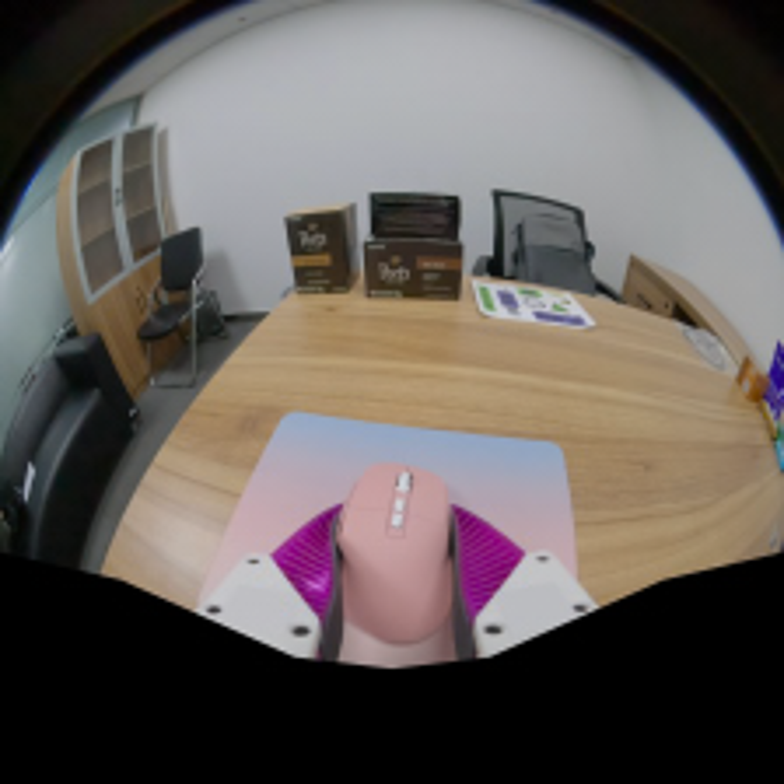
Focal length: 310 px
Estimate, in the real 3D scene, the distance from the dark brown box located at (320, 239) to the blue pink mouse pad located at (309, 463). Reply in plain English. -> The distance from the dark brown box located at (320, 239) to the blue pink mouse pad located at (309, 463) is 0.359 meters.
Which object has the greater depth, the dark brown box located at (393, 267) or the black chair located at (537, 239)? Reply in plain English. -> Of the dark brown box located at (393, 267) and the black chair located at (537, 239), the one farther from the camera is the black chair.
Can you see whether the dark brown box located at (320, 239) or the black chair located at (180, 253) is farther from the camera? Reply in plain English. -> Of the two, the dark brown box located at (320, 239) and the black chair located at (180, 253), the farther is the black chair.
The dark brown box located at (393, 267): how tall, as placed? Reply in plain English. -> The dark brown box located at (393, 267) rises 0.093 meters from the table.
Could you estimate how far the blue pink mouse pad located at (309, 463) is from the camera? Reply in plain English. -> Along the camera's viewing axis, the blue pink mouse pad located at (309, 463) is 0.244 meters out.
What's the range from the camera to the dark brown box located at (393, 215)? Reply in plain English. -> In this image, the depth of the dark brown box located at (393, 215) is roughly 0.394 meters.
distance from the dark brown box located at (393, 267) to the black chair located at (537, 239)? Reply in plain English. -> The dark brown box located at (393, 267) and the black chair located at (537, 239) are 0.824 meters apart.
